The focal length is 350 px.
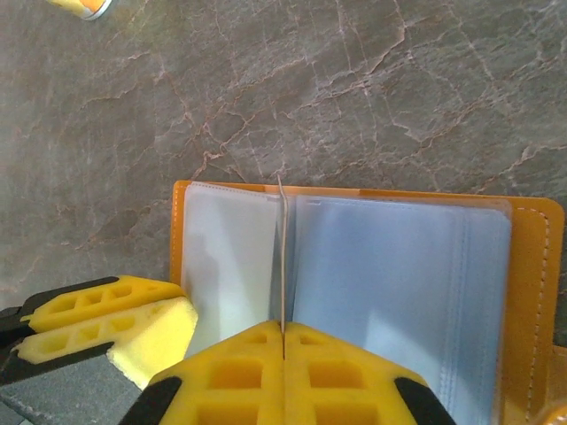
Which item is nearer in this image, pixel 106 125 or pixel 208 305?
pixel 208 305

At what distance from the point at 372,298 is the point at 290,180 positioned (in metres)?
0.060

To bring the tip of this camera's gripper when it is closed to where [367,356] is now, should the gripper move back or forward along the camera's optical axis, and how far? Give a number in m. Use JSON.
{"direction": "back", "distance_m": 0.022}

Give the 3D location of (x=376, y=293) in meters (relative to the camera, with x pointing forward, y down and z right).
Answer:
(0.113, 0.027, 0.029)

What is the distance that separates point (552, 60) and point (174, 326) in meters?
0.161

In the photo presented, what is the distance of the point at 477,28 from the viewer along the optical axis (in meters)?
0.108

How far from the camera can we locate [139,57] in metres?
0.215

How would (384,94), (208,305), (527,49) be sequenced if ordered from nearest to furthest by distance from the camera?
(527,49) → (384,94) → (208,305)

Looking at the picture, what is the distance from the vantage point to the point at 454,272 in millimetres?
101

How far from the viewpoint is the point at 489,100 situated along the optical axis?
10.5 cm

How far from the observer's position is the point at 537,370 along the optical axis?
0.094 m

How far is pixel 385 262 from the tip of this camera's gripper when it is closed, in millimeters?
41

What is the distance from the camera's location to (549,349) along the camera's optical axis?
0.093 meters

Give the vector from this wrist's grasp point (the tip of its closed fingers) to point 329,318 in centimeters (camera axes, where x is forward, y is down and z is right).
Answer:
(2.9, 0.3, 1.4)

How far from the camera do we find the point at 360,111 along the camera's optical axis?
0.425 feet

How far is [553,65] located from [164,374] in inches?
4.95

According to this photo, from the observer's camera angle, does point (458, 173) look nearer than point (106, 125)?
Yes

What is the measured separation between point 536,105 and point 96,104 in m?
0.258

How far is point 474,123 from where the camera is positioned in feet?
0.353

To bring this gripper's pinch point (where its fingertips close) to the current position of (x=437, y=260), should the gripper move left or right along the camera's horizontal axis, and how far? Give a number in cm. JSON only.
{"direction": "right", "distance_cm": 4.5}

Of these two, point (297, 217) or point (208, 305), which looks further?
point (208, 305)

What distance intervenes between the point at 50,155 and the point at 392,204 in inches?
11.54

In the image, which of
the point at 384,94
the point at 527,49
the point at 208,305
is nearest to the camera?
the point at 527,49

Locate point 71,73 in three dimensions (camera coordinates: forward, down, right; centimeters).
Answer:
(26.8, -10.6, -16.9)

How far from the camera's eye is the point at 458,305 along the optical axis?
101mm

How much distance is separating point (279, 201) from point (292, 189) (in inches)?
0.40

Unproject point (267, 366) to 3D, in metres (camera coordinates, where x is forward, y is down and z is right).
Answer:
(0.068, 0.031, -0.004)
